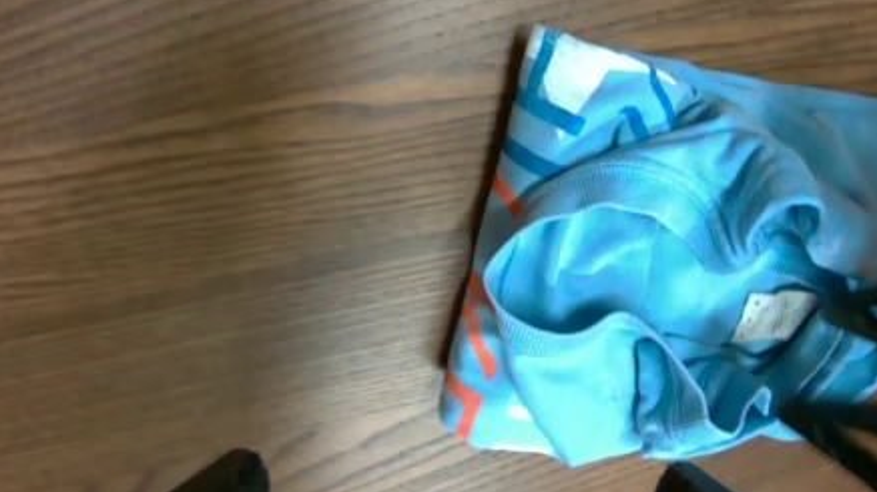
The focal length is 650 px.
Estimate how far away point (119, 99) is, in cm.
26.5
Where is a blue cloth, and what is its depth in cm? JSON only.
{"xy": [701, 189], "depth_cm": 26.0}
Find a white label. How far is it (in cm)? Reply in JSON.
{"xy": [777, 310], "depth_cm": 29.9}
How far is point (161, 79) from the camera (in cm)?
26.5
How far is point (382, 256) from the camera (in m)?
0.308
